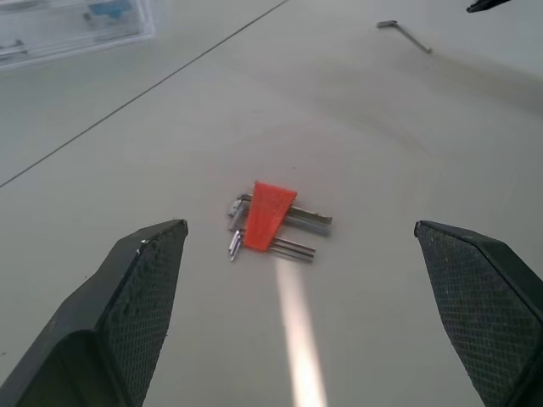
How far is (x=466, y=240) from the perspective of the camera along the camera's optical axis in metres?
0.078

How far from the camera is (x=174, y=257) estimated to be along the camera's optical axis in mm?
92

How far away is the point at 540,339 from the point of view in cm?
5.7

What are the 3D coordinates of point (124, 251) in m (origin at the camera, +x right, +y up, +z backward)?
(-0.032, -0.010, -0.072)

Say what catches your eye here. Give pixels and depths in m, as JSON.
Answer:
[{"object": "loose hex key", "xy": [404, 33], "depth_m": 0.393}]

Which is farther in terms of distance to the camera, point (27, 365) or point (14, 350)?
point (14, 350)

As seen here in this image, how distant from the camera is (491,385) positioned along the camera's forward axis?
0.224ft

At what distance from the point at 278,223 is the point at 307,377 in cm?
9.2

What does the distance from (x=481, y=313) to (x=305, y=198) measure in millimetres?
169

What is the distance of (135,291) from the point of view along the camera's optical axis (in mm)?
66

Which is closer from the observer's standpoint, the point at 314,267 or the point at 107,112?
the point at 314,267

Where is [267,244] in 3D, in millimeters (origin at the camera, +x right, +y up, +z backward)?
(-3, -25, -211)

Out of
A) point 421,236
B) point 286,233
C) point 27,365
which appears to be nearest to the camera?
point 27,365

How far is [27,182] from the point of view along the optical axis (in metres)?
0.237

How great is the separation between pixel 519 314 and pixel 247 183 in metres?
0.196

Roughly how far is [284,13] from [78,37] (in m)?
0.236

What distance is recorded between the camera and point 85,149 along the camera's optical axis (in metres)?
0.259

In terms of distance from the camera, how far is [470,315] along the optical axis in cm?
7.6
